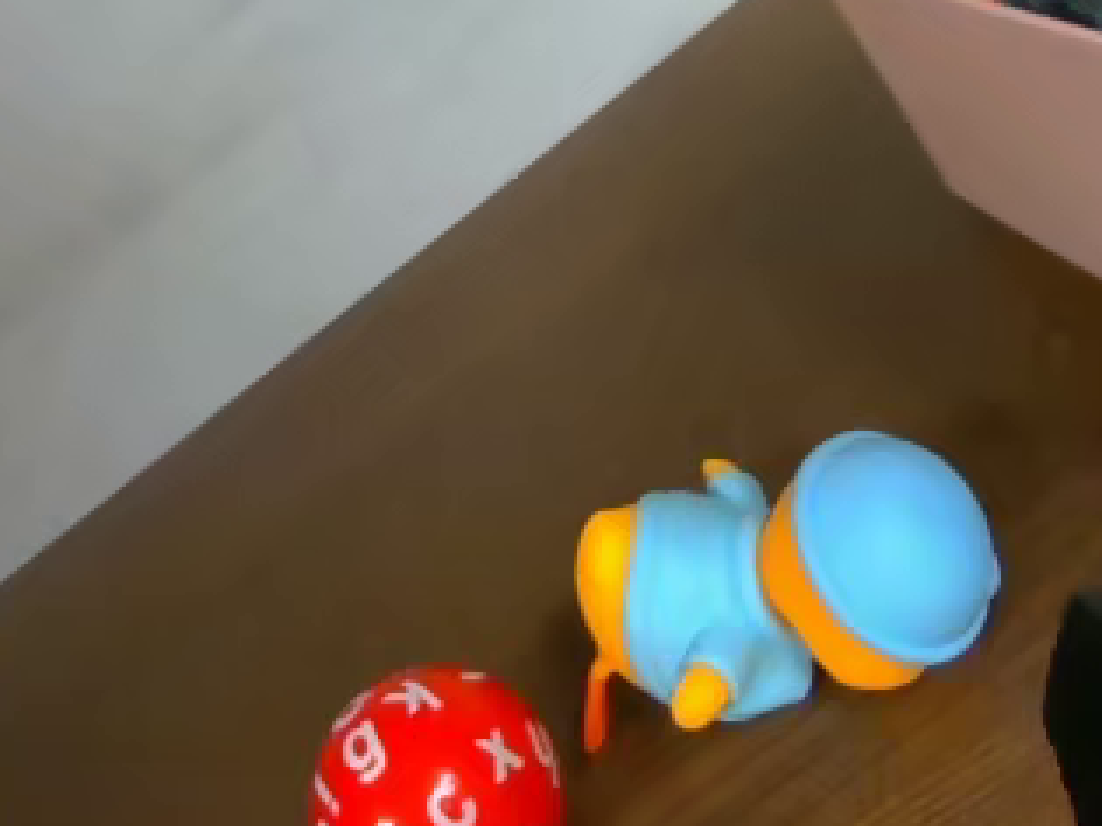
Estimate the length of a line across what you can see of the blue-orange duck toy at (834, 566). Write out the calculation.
Physical size ≈ 10.1 cm
Edges: (587, 619), (987, 534)
Size in the image = sqrt((987 - 587)^2 + (619 - 534)^2) = 409 px
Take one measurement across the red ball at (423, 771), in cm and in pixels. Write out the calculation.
Physical size ≈ 5.8 cm
Edges: (320, 771), (557, 771)
Size in the image = 557 - 320 = 237 px
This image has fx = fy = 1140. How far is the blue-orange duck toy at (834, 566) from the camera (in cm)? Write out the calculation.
Distance = focal length * physical size / size in the image = 1140 * 10.1 / 409 = 28.2 cm
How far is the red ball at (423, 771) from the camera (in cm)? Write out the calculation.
Distance = focal length * physical size / size in the image = 1140 * 5.8 / 237 = 27.9 cm
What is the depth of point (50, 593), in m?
0.633
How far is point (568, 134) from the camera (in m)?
0.635
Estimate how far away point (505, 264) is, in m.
0.567
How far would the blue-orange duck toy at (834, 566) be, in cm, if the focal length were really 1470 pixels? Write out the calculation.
Distance = focal length * physical size / size in the image = 1470 * 10.1 / 409 = 36.3 cm
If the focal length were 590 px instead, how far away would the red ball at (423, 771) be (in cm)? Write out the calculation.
Distance = focal length * physical size / size in the image = 590 * 5.8 / 237 = 14.4 cm
